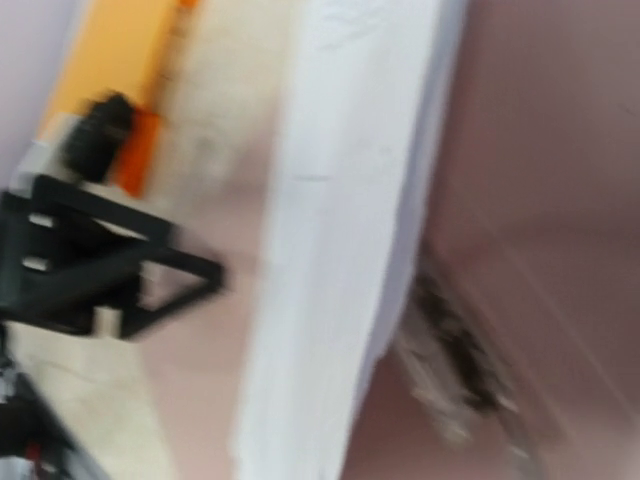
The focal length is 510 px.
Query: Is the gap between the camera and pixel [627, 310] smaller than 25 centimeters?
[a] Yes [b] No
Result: [a]
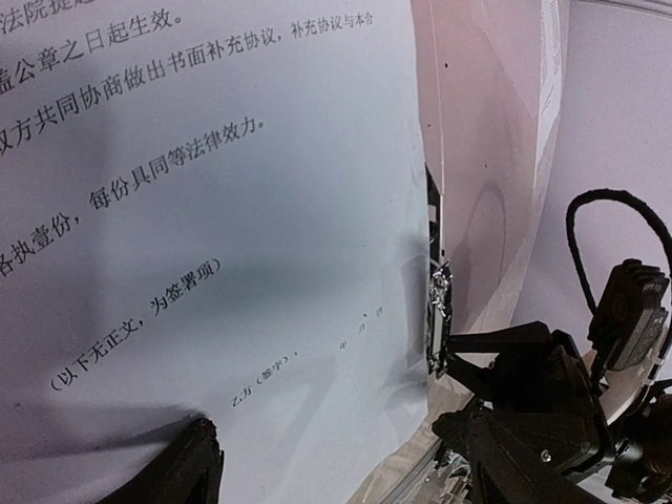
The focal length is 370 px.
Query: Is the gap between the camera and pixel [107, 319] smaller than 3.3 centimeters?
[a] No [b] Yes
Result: [a]
